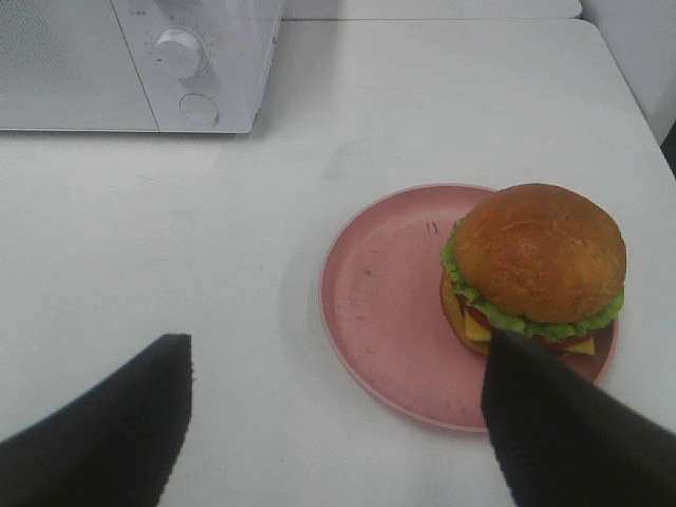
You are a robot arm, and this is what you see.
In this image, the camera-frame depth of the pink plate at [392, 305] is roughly 403 mm.
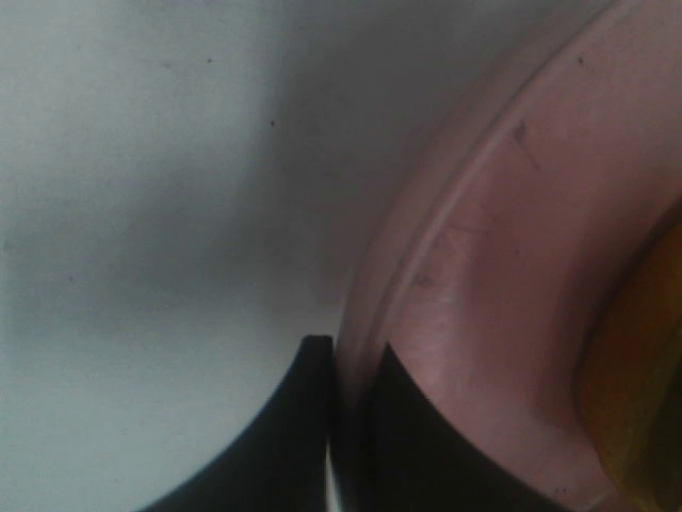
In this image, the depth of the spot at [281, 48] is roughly 118 mm.
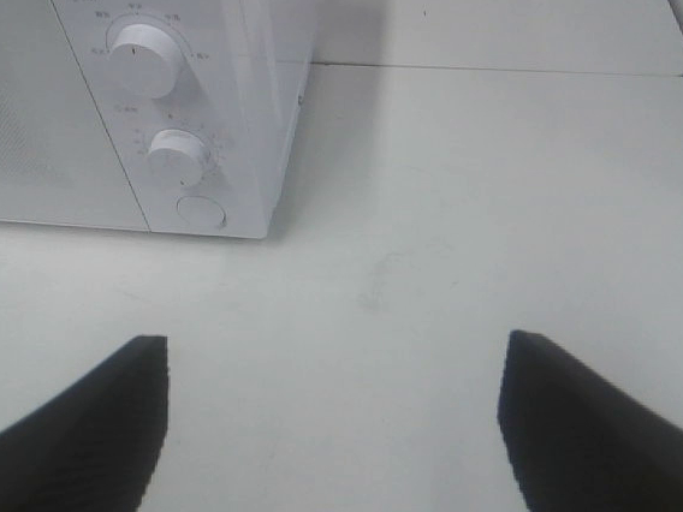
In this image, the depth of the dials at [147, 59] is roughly 307 mm.
